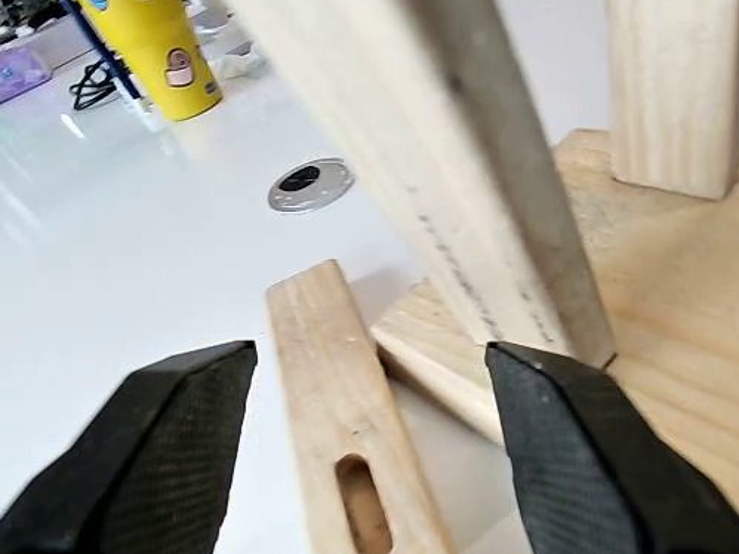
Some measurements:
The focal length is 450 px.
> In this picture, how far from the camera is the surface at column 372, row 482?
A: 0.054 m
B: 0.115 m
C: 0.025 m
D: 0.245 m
B: 0.115 m
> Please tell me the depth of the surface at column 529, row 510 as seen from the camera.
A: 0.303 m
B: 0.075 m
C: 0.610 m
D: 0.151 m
B: 0.075 m
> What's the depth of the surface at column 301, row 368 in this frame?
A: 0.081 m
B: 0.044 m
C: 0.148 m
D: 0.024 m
C: 0.148 m
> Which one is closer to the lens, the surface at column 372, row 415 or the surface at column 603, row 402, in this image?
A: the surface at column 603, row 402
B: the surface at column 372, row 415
A: the surface at column 603, row 402
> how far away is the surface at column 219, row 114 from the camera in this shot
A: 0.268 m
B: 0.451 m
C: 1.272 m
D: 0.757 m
B: 0.451 m
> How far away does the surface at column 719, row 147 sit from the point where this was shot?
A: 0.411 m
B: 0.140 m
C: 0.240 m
B: 0.140 m
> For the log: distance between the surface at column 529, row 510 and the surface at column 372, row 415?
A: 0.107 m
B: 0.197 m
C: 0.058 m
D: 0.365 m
C: 0.058 m
